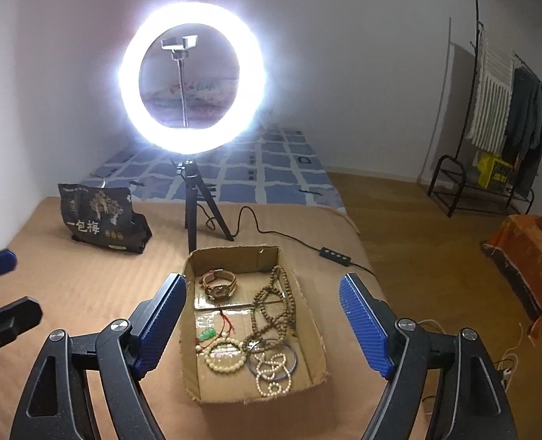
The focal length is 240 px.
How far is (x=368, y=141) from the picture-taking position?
167.5 cm

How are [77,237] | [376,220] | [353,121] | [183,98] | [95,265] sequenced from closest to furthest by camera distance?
[183,98] < [95,265] < [77,237] < [376,220] < [353,121]

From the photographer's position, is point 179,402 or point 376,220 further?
point 376,220

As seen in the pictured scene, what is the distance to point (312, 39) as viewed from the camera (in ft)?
4.063

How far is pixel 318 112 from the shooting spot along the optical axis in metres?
1.548

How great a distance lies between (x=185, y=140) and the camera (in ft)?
1.231

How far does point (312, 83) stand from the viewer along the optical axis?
4.682 ft

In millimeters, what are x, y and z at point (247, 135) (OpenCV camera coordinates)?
(-119, -425, 1151)

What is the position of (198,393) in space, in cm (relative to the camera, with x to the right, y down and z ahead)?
(-9.2, 22.9, 24.4)

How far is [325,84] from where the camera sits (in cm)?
142.7

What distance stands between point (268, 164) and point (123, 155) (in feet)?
2.323

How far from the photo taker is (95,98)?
73.3cm

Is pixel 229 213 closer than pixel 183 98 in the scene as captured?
No

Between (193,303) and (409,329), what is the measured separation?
362mm

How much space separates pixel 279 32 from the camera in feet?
3.968

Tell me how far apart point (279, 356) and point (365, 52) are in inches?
70.16

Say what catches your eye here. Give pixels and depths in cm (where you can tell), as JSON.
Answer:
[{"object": "small white bead string", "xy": [273, 375]}, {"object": "tan bed cover", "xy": [72, 288], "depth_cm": 34.6}]

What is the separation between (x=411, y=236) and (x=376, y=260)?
0.368m
